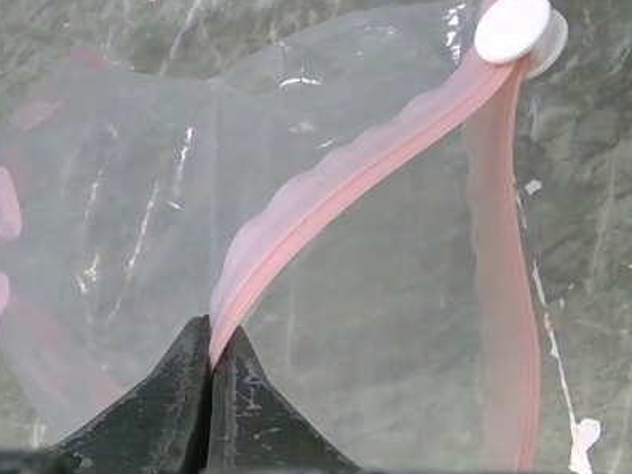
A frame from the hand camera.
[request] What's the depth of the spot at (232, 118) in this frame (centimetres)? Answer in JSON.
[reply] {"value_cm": 40.1}
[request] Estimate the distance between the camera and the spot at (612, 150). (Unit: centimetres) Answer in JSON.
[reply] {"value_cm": 36.0}
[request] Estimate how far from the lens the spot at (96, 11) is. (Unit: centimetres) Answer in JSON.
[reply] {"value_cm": 44.0}
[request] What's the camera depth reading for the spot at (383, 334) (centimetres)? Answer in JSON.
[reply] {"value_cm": 38.1}
